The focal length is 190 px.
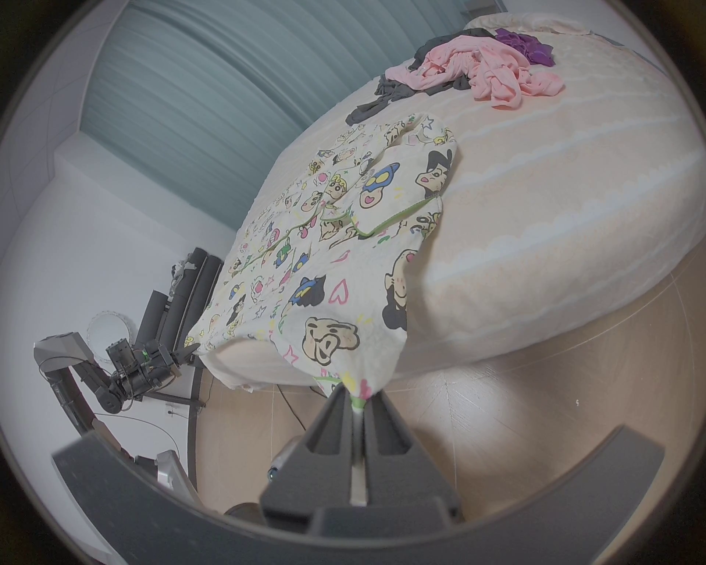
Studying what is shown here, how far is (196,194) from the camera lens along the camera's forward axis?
166.3 cm

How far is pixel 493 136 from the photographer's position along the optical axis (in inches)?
5.90

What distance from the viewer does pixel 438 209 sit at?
6.05 inches

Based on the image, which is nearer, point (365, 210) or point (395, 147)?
point (365, 210)

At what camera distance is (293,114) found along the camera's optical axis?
1188 mm

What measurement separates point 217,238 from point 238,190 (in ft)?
2.203

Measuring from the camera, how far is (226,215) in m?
1.985

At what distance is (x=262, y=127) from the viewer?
49.08 inches

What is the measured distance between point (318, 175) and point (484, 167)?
0.332m

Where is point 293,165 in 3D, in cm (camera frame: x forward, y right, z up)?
(65.5, -23.1, 46.1)

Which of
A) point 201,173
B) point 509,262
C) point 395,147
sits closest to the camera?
point 509,262

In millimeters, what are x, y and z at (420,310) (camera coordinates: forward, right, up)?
(149, 56, -22)

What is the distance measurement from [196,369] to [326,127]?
242.2cm

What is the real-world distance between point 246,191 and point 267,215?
175.6cm

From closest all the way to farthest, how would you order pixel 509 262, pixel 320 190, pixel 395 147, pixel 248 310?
pixel 509 262 < pixel 395 147 < pixel 248 310 < pixel 320 190

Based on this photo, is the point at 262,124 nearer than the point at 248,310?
No

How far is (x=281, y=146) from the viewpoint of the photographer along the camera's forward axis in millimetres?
1423

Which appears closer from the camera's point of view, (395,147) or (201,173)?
(395,147)

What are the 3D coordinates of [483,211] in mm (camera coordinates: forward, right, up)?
(133, 109, 59)

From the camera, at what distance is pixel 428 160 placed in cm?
15.8

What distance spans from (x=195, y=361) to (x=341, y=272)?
6.953ft

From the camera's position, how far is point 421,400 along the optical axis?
1.508 feet

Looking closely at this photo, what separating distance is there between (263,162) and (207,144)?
61.2cm
